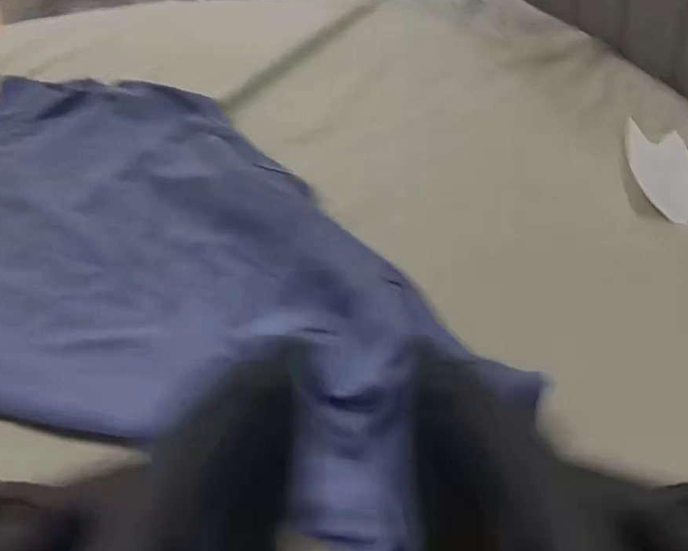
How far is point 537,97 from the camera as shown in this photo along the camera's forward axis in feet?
1.653

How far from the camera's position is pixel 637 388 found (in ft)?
0.755

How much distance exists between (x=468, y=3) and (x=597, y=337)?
950 millimetres

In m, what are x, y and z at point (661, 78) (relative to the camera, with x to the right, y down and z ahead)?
(0.531, -0.291, 0.560)

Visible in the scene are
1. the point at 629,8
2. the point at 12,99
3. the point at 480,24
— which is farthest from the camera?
the point at 480,24

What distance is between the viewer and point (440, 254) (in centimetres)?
31.6

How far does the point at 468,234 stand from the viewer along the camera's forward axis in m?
0.329

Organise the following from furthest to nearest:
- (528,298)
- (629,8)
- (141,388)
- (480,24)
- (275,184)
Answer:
(480,24), (629,8), (275,184), (528,298), (141,388)

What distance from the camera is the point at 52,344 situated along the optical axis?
0.243 m

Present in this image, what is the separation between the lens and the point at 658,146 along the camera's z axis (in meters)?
0.404

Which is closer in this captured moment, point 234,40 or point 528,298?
point 528,298

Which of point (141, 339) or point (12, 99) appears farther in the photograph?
point (12, 99)

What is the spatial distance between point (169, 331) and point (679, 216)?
423mm

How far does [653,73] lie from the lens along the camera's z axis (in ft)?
1.879

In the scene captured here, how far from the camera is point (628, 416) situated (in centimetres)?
22.0

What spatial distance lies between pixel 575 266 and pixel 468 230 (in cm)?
8.6

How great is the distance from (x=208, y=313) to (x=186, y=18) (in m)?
0.798

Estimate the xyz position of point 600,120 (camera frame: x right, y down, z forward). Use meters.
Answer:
(0.317, -0.173, 0.462)

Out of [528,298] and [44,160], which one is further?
[44,160]

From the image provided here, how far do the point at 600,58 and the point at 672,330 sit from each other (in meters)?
0.593

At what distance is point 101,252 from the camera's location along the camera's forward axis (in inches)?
11.86

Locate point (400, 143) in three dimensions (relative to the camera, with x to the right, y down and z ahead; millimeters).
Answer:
(56, -129, 422)

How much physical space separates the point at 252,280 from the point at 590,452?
22.6cm
